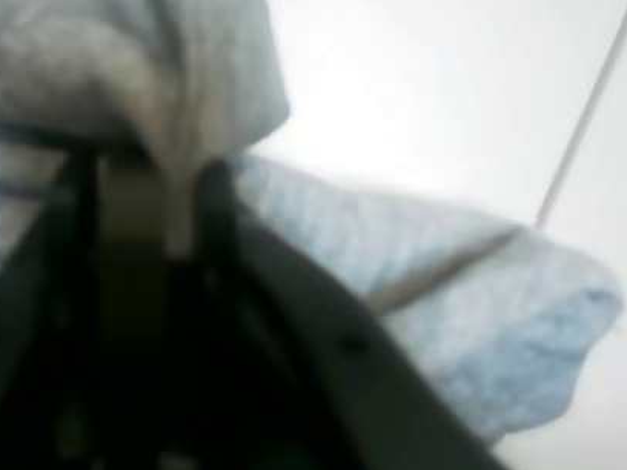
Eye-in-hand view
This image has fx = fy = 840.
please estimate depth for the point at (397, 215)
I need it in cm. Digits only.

14.8

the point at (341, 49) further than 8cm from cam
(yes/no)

Yes.

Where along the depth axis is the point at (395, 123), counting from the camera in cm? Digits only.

15.6

